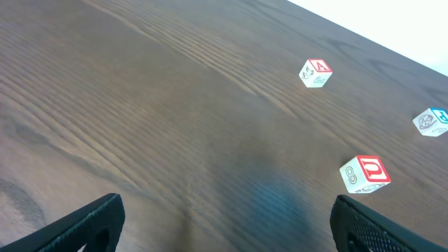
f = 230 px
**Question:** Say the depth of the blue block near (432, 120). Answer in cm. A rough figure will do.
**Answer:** Approximately 32 cm.

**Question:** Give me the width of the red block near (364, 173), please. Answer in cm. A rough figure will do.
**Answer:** About 4 cm across.

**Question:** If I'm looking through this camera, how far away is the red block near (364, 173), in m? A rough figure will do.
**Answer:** The camera is 0.23 m from the red block near (364, 173).

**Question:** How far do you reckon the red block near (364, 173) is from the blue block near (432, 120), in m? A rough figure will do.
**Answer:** That's roughly 0.19 m.

